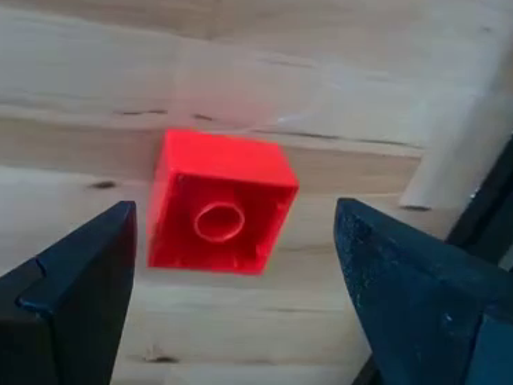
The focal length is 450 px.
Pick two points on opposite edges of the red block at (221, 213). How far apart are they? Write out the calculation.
Physical span ≈ 3.6 cm
Endpoints: (213, 270), (232, 138)
Span in pixels = √((232 − 213)² + (270 − 138)²) = 133 px
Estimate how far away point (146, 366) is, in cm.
18.3
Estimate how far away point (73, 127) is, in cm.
12.1
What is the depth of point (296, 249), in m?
0.158
